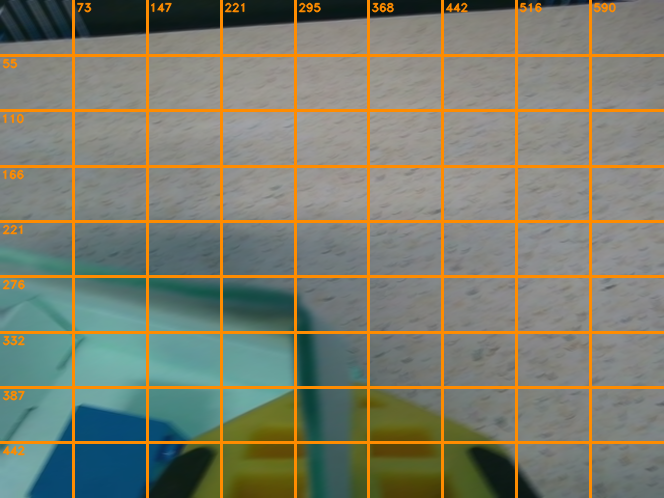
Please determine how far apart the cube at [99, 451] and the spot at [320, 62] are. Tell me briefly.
~34.9 centimeters

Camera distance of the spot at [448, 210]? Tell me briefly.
25.8 centimeters or so.

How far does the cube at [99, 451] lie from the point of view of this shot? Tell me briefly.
Around 14.8 centimeters.

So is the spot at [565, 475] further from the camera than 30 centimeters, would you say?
No

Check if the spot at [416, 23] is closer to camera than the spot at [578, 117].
No

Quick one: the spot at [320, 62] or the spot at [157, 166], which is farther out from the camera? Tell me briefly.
Looks like the spot at [320, 62].

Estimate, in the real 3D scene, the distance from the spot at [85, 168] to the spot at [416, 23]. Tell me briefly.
Estimated: 34.4 centimeters.

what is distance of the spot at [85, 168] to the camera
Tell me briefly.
Depth: 30.1 centimeters.

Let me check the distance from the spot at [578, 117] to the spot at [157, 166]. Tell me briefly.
Straight line: 32.1 centimeters.

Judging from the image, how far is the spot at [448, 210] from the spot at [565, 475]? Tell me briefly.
About 15.2 centimeters apart.

